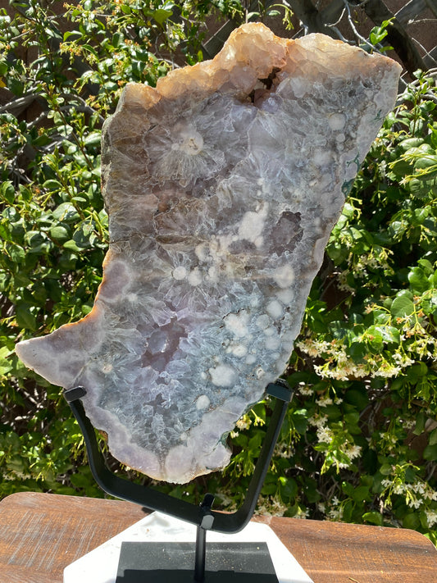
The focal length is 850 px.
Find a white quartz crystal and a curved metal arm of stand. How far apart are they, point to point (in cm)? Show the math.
White quartz crystal: at (213, 240), depth ≈ 62.8 cm
Curved metal arm of stand: at (174, 503), depth ≈ 68.9 cm
Offset across the image ≈ 21.2 cm
Depth offset = 68.9 - 62.8 = 6.1 cm
Distance = sqrt(offset across the image^2 + depth offset^2) = sqrt(21.2^2 + 6.1^2) = 22.1 cm
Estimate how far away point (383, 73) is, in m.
0.599
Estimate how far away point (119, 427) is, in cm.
64.9
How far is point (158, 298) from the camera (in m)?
0.640
